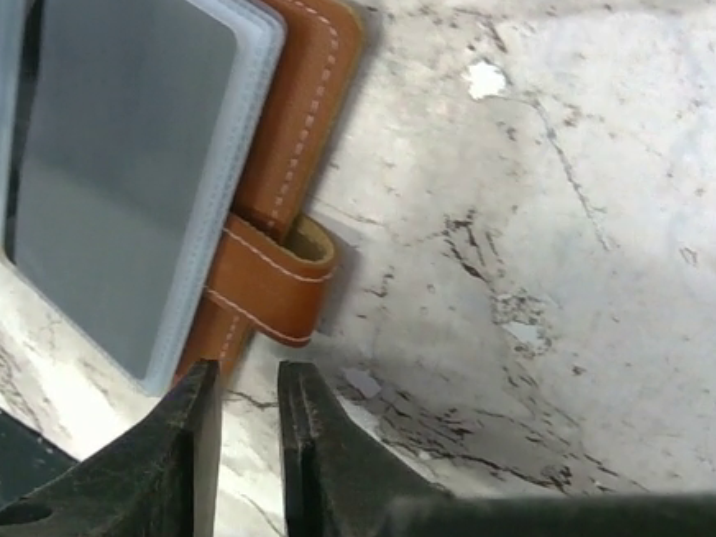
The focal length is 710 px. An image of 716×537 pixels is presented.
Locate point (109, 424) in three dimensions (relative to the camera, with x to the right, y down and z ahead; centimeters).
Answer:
(-7.3, 4.6, 20.1)

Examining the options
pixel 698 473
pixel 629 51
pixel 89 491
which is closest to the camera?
pixel 89 491

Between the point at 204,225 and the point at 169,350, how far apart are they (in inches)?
1.36

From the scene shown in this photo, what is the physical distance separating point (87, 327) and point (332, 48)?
91 mm

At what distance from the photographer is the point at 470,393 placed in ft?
0.462

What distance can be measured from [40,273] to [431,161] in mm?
100

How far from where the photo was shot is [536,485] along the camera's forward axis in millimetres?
143

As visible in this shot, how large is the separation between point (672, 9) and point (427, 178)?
0.145 feet

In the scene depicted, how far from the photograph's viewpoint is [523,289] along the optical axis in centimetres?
12.8

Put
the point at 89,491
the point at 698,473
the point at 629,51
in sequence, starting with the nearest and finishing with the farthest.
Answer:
the point at 89,491 → the point at 629,51 → the point at 698,473

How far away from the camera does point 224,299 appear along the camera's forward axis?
0.143m

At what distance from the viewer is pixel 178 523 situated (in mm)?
80

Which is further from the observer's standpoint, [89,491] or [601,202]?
[601,202]

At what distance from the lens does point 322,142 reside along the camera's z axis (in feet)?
0.418

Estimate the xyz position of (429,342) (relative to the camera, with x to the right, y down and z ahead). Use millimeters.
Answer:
(13, 14, 140)

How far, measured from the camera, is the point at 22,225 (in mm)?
162

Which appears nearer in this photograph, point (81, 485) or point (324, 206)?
point (81, 485)

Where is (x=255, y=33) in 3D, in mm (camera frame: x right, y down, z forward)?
(-17, -37, 113)

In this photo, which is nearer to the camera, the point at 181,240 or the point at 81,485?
the point at 81,485

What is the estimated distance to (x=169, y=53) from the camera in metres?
0.123

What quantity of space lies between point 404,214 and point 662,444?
0.060 m

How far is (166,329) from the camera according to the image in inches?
5.92

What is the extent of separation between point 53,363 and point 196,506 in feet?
0.408
